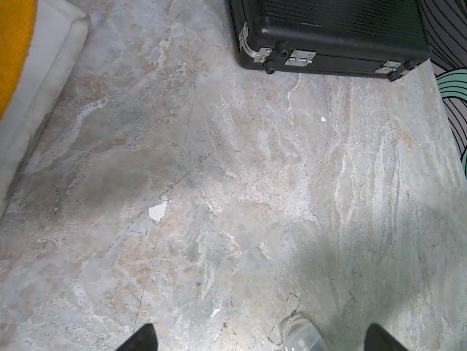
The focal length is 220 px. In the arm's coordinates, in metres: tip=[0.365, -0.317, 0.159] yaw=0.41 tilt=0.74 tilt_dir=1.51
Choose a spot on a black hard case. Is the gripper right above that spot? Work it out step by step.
Black hard case: pixel (356, 34)
Spot straight below the gripper: (204, 281)
Error right in the picture ≈ 0.164 m
Error up in the picture ≈ 0.275 m
Picture right, in the arm's axes = (cos(yaw), sin(yaw)) = (cos(0.41), sin(0.41)) = (0.917, 0.399)
Picture up, in the arm's axes = (-sin(yaw), cos(yaw)) = (-0.399, 0.917)
Move = error right * picture right + error up * picture up = 0.164 * (0.917, 0.399) + 0.275 * (-0.399, 0.917) = (0.041, 0.318) m
Target = tip + move = (0.365, -0.317) + (0.041, 0.318) = (0.406, 0.001) m
Length of the move = sqrt(0.041^2 + 0.318^2) = 0.321 m
Lined up (within 0.02 m)? 0.321 >= 0.02, so no
